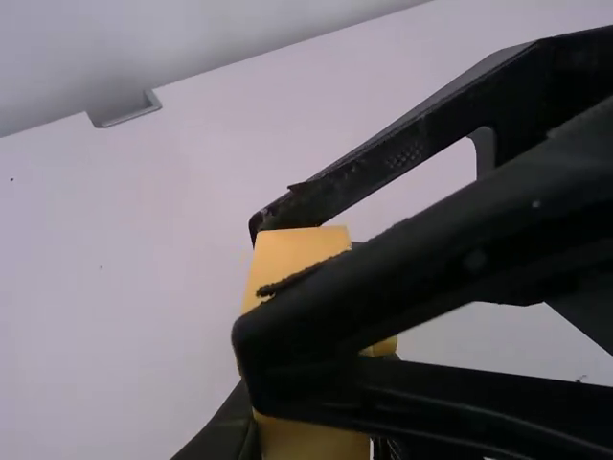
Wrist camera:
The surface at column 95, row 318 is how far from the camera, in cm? around 26.5 centimetres
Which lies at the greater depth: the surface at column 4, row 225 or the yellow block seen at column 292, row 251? the surface at column 4, row 225
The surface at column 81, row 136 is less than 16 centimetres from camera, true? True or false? false
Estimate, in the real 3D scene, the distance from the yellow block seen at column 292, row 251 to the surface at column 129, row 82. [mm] around 402 millimetres
